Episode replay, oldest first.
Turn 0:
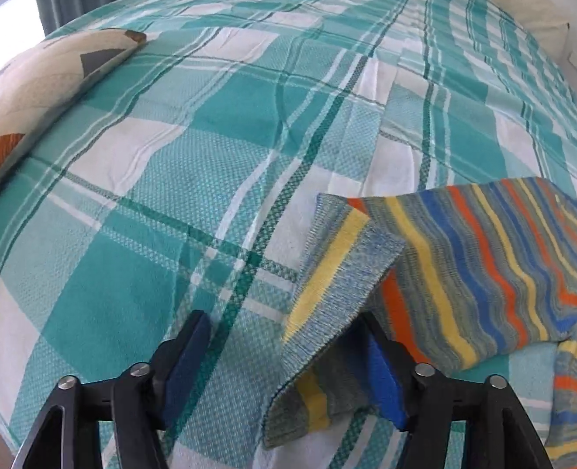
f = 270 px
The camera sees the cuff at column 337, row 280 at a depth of 4.3 in.
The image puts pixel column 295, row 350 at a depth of 3.9 in.
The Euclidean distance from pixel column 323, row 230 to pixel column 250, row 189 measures 2.0 in.
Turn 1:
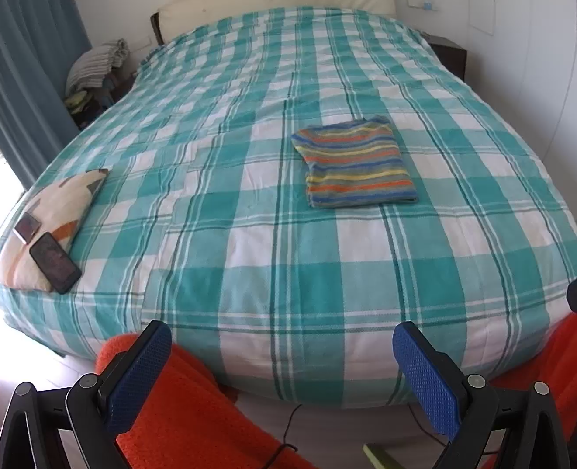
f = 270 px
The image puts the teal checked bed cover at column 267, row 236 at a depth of 16.7 in.
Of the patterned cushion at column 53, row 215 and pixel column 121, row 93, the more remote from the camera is pixel column 121, row 93.
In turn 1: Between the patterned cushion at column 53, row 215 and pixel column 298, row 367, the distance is 27.3 in.
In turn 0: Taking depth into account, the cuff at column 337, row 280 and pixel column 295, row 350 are 1.3 in apart.
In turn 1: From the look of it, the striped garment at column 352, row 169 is 18.3 in from the camera.
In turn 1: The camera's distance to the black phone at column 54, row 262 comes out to 17.1 in.
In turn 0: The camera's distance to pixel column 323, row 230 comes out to 4.9 in.
